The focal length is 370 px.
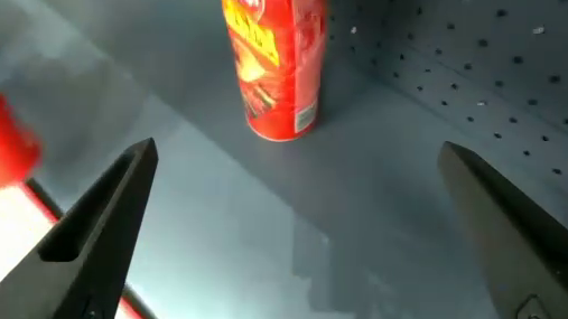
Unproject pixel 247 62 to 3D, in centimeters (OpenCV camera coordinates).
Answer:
(-2.5, -6.7, 25.0)

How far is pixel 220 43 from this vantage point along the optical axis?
39.8 cm

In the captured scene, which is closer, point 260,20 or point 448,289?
point 260,20

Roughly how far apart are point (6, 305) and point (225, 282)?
0.237 metres

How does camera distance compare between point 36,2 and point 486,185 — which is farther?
point 36,2

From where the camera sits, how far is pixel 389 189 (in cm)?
31.8

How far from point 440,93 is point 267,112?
13.4 cm

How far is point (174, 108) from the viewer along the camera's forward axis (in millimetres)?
365

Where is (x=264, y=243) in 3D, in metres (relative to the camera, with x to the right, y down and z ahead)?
(-0.015, 0.071, 0.302)

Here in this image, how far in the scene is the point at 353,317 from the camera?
0.274 metres

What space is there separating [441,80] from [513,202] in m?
0.197

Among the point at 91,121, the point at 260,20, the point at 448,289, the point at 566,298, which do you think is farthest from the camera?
the point at 91,121

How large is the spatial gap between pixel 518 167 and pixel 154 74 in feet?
1.147

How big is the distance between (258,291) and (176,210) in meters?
0.101

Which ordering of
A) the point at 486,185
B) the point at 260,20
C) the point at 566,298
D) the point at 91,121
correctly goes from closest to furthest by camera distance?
the point at 566,298, the point at 486,185, the point at 260,20, the point at 91,121

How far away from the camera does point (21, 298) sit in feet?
0.214

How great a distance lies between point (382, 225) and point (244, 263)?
11.9 cm

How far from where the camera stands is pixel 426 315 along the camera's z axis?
0.273 metres

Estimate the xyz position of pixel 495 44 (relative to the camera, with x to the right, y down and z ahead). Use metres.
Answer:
(0.129, -0.070, 0.221)

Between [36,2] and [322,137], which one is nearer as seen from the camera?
[322,137]

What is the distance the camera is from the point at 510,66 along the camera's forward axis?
226mm

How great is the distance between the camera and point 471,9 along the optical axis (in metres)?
0.214

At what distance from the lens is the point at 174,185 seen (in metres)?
0.329
